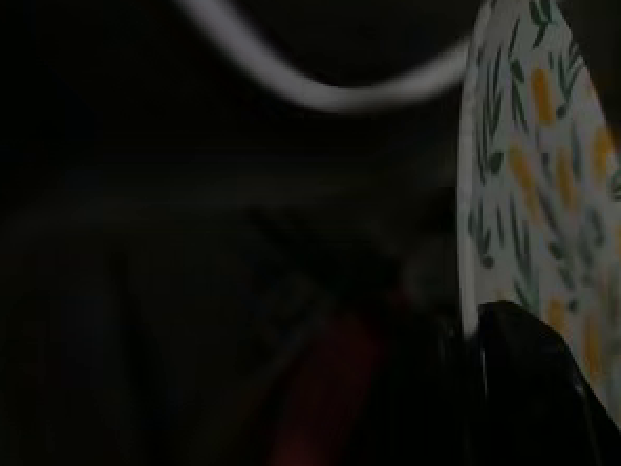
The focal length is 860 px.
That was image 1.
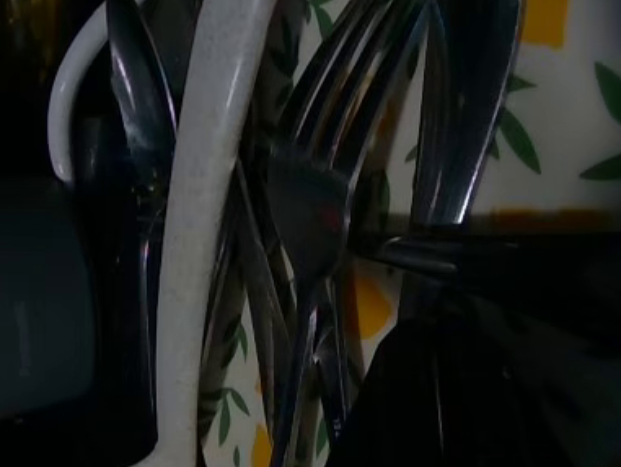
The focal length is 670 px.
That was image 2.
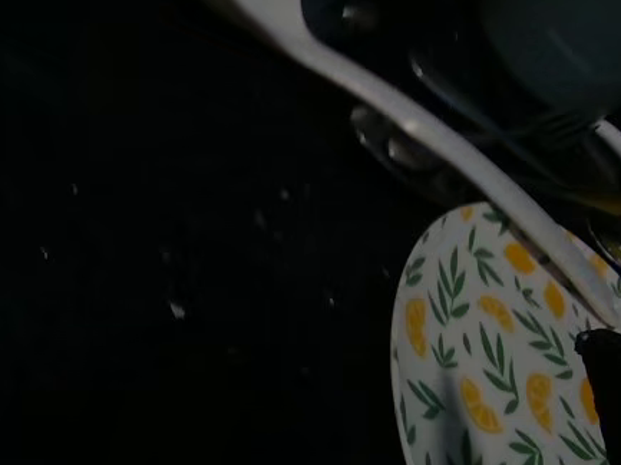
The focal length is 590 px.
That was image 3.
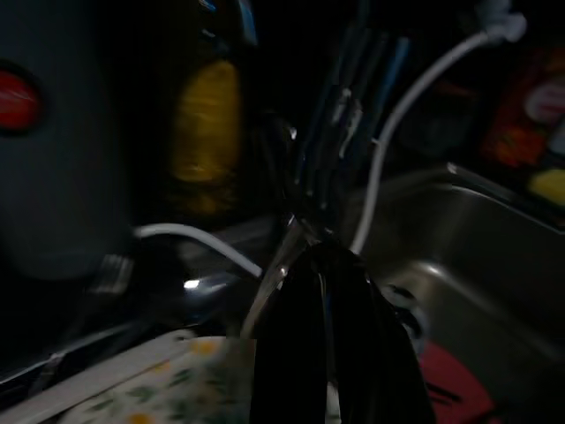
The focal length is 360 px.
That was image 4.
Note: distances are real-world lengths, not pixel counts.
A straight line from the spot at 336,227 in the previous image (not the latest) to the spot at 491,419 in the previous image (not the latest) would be 8 cm long.
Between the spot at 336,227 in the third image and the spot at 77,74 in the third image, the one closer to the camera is the spot at 77,74 in the third image.
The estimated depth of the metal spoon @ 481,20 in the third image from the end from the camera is 9 cm.
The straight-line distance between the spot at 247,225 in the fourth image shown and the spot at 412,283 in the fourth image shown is 37 cm.
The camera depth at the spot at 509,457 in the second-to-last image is 19 cm.
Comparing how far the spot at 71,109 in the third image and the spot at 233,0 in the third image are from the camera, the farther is the spot at 233,0 in the third image.
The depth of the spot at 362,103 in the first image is 34 cm.
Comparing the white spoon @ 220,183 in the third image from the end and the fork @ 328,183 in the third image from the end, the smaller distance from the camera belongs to the fork.
